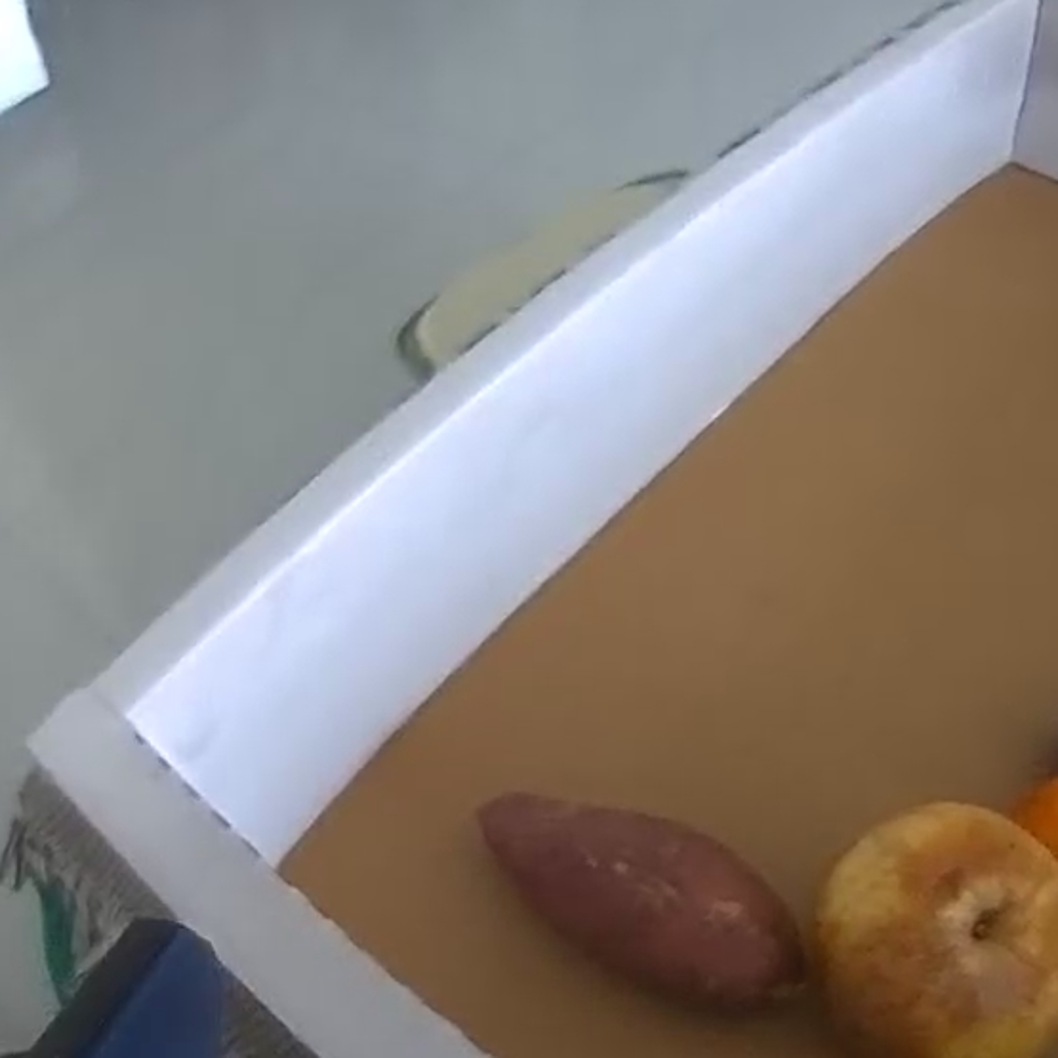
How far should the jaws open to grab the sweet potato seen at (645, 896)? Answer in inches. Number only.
1.6
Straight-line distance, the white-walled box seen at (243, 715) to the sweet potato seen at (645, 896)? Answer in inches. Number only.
4.1
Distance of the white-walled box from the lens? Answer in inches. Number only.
10.5
